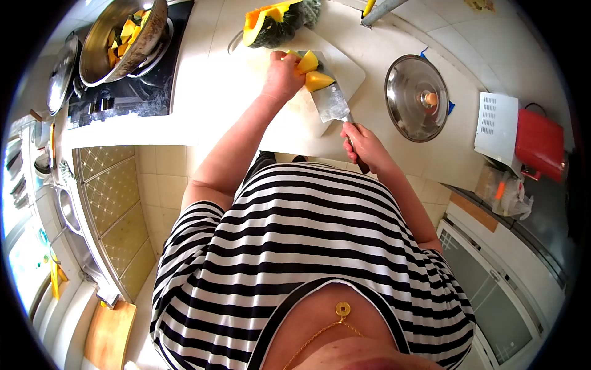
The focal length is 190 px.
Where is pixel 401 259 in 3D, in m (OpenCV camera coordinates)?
(0.117, 0.069, 0.171)

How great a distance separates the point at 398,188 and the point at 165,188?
5.092 feet

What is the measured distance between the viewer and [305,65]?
32.4cm

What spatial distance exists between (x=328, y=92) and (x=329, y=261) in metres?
0.344

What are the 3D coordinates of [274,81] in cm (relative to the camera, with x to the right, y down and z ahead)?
(-3.2, -21.1, 30.0)

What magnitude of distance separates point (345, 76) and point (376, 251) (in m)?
0.485

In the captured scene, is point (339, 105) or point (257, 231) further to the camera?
point (339, 105)

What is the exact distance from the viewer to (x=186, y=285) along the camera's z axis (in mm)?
149

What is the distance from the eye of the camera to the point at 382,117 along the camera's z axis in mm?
516

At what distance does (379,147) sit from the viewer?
1.083 ft

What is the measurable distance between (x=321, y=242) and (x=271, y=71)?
0.312 m

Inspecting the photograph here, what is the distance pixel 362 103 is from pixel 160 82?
24.42 inches

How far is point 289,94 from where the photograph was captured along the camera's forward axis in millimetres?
309

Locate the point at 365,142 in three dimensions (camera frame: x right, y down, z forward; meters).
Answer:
(0.142, -0.103, 0.336)

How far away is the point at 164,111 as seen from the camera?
0.427 meters

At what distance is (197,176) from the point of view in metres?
0.294

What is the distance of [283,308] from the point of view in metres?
0.143

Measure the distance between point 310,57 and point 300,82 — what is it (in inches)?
2.98

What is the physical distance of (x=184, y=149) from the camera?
1.179m

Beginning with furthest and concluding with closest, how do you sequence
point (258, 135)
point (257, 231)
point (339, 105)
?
point (339, 105) → point (258, 135) → point (257, 231)

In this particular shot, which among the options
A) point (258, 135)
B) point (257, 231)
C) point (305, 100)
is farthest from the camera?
point (305, 100)
